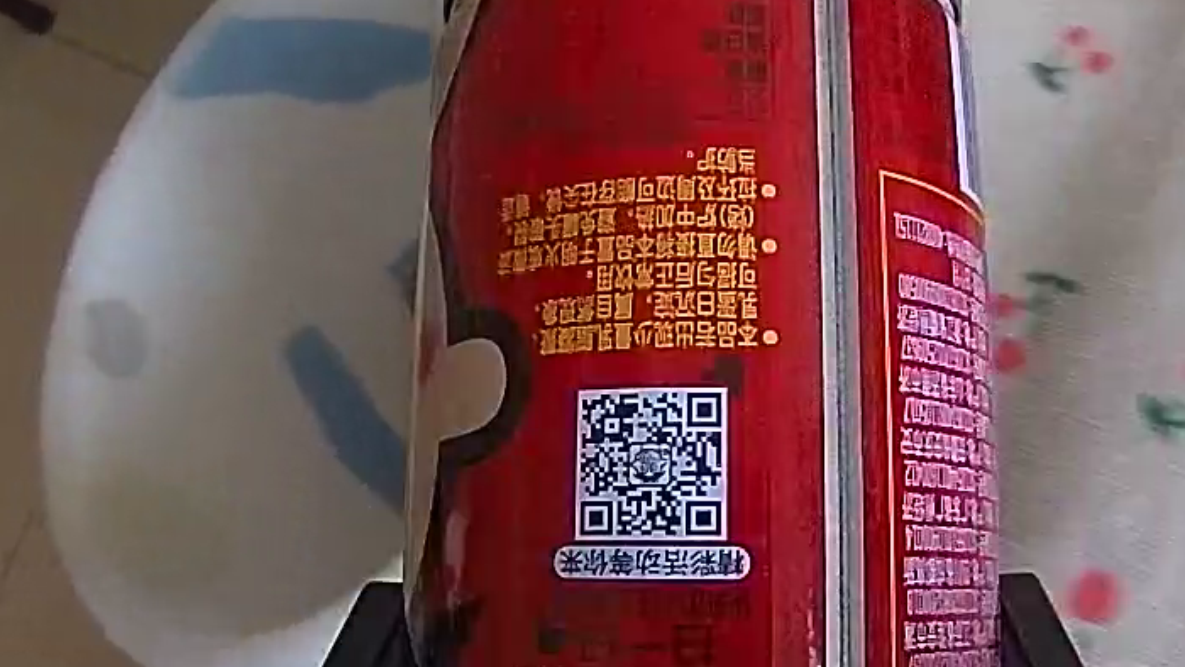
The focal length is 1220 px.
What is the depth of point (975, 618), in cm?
9.7
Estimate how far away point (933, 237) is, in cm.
10.0
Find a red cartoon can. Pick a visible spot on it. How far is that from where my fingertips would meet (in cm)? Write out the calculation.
Where the fingertips would meet: at (716, 602), depth ≈ 12.9 cm
Red cartoon can: at (703, 434), depth ≈ 8.9 cm
Forward = object depth - fingertip depth = 8.9 - 12.9 = -4.0 cm
Right of the fingertips ≈ -0.1 cm
Down from the fingertips ≈ -2.4 cm
Total distance = sqrt(forward^2 + right^2 + down^2) = sqrt((-4.0)^2 + (-0.1)^2 + (-2.4)^2) = 4.7 cm
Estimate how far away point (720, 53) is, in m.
0.10
